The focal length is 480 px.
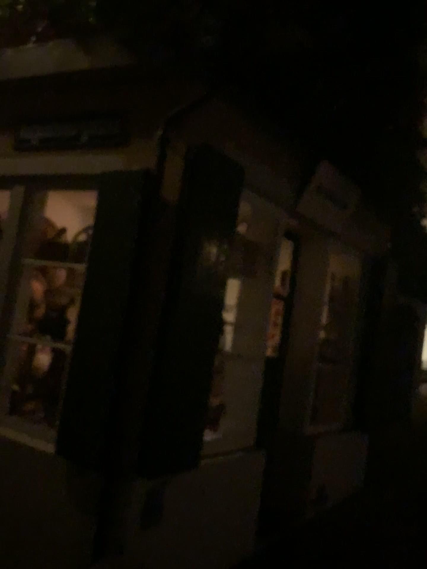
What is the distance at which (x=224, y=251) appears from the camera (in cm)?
268

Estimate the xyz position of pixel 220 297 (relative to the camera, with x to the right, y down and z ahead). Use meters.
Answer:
(0.04, 0.11, 2.68)

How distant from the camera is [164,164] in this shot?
2.50 m

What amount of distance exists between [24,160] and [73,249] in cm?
66

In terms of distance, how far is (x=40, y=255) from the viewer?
9.92 ft

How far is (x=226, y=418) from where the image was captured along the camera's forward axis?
344 centimetres

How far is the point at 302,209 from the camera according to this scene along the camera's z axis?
11.8 ft

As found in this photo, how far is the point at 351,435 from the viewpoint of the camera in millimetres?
4453

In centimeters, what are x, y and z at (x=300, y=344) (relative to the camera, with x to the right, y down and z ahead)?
(74, 56, 409)

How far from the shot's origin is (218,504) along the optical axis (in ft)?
9.54

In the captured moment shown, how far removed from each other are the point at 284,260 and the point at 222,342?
0.90 meters

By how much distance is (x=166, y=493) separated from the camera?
254 centimetres

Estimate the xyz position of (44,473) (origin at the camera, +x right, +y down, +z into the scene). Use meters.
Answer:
(-0.91, 1.05, 2.61)

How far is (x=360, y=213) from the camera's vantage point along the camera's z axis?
4.31 m
